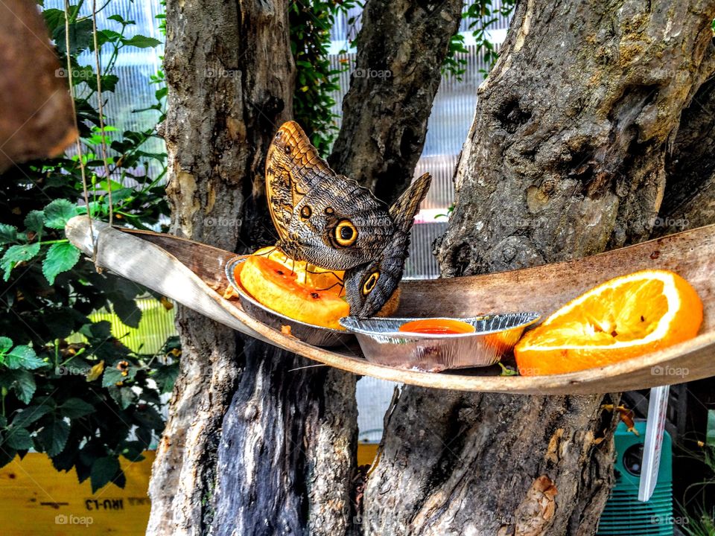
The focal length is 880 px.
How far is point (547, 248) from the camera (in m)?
0.446
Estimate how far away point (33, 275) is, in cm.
59.3
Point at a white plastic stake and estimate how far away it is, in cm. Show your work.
Position in the image: (653, 441)
Endpoints: (644, 502), (662, 385)
Span in the image = √((662 - 644)² + (502 - 385)²) = 118 px
Physical span ≈ 7.0 cm
Depth = focal length × physical span / span in the image = 880 × 7.0 / 118 = 52.2 cm
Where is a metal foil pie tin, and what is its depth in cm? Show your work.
Position in the image: (439, 345)
Endpoints: (360, 345), (539, 317)
Span in the image = √((539 - 360)² + (345 - 317)²) = 181 px
Physical span ≈ 8.2 cm
Depth = focal length × physical span / span in the image = 880 × 8.2 / 181 = 39.9 cm
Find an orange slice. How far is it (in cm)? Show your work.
Position in the image: (612, 324)
Endpoints: (517, 358), (697, 295)
Span in the image = √((697 - 517)² + (358 - 295)²) = 191 px
Physical span ≈ 8.3 cm
Depth = focal length × physical span / span in the image = 880 × 8.3 / 191 = 38.2 cm
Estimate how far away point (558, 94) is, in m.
0.427
